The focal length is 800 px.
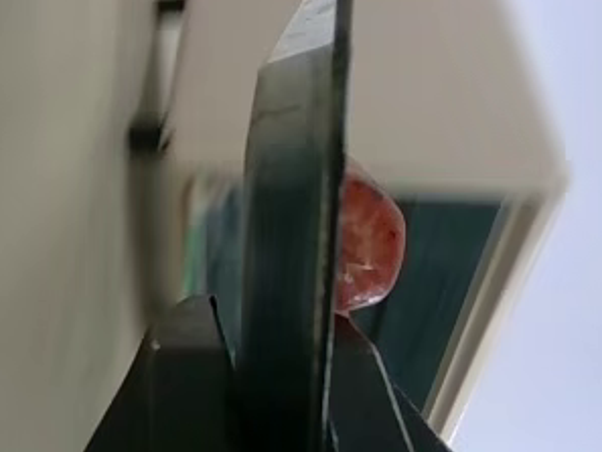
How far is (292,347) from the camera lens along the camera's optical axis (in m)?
0.063

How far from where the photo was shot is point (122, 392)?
0.071m

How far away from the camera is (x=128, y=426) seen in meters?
0.067

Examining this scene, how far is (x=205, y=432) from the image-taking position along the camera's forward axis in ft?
0.212

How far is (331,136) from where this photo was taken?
0.061 meters

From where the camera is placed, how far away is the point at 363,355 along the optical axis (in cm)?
7.6

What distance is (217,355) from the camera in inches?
2.93

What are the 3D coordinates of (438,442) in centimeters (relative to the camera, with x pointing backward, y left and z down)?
(-6.9, -1.1, 1.8)

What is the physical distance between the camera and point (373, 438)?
6.6 cm

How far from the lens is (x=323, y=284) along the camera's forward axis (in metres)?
0.061
